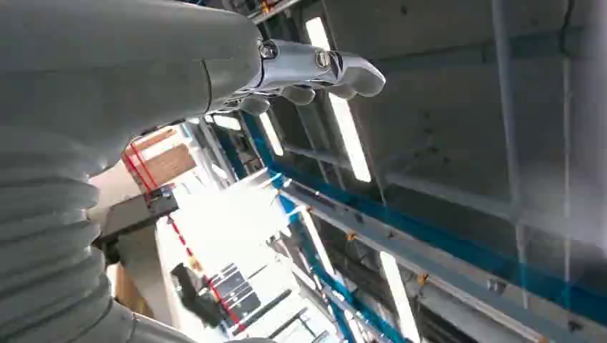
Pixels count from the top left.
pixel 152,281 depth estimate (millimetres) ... 1056
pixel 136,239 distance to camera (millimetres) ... 1155
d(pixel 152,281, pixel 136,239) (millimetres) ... 196
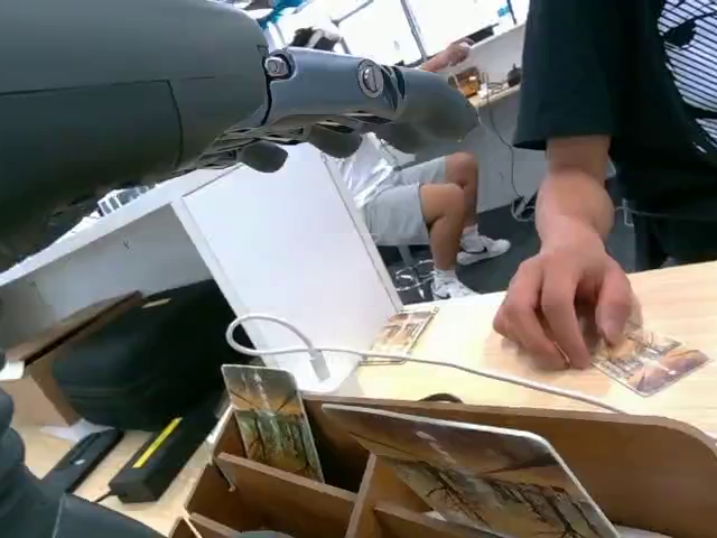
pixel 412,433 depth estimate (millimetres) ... 97
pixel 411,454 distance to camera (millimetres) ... 108
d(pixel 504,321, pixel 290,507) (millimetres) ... 239
